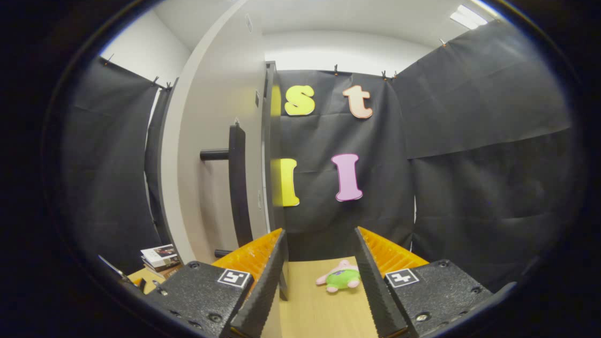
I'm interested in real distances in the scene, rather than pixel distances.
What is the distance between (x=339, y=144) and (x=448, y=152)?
0.67 m

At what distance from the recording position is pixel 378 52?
1.09 meters

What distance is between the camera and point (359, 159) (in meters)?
1.02

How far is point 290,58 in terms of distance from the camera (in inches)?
46.29

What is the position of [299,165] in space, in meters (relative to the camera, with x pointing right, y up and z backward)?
(-0.005, 0.026, -1.070)

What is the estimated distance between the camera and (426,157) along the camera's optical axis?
0.83 meters

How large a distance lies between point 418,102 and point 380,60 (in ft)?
2.17

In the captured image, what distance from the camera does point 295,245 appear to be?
3.400ft

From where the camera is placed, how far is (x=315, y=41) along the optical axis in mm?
1174

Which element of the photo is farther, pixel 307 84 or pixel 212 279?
pixel 307 84

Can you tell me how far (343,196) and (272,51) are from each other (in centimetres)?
149.3

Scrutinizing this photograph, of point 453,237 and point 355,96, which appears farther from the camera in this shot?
point 355,96

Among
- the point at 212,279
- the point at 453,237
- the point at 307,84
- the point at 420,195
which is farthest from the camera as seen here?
the point at 307,84

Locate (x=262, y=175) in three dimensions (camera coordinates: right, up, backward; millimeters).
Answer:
(-102, -20, -458)

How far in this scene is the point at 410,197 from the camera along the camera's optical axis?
0.96 m

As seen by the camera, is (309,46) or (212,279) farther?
(309,46)

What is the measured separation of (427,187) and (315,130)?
0.83m

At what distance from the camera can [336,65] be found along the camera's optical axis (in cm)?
112.3

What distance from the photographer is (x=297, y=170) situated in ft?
3.50

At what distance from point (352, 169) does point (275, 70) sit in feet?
2.50

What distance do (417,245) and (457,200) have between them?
1.645 ft

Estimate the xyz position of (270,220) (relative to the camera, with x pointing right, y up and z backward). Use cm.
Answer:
(-8.3, -15.8, -44.6)

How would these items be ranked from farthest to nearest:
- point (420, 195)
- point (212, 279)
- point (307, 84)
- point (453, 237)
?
1. point (307, 84)
2. point (420, 195)
3. point (453, 237)
4. point (212, 279)
